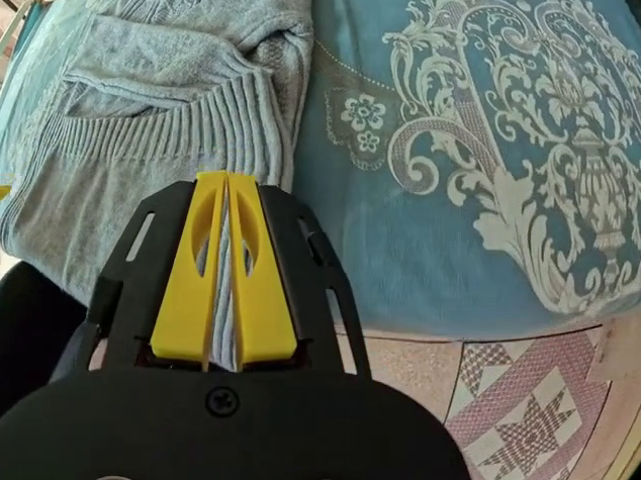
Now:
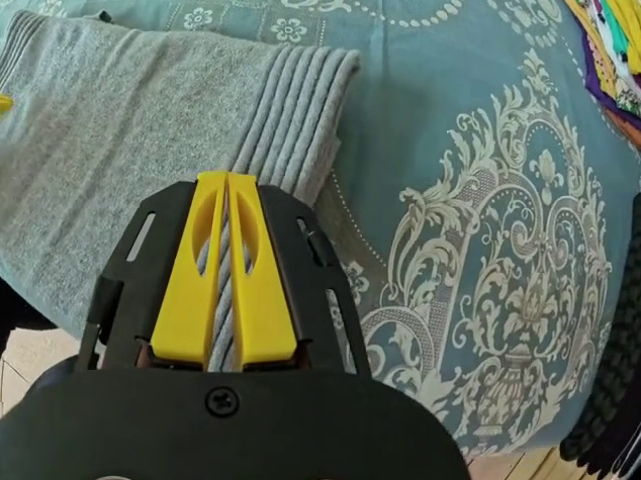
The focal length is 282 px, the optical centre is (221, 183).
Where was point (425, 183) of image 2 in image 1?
[400, 26]
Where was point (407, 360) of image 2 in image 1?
[462, 163]
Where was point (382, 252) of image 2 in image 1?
[386, 81]
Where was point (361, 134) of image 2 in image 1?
[334, 17]
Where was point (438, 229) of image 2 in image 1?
[428, 51]
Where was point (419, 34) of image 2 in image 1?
out of view
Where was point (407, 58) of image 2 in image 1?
out of view
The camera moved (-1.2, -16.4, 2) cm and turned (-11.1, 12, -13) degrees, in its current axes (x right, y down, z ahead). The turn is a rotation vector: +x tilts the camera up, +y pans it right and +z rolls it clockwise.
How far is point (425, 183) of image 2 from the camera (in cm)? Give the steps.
Match in image 1: (400, 26)
Lens distortion: too large to triangulate
Estimated depth ≈ 21.4 cm
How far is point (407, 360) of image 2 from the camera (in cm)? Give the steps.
Match in image 1: (462, 163)
Lens distortion: too large to triangulate
Estimated depth ≈ 18.2 cm
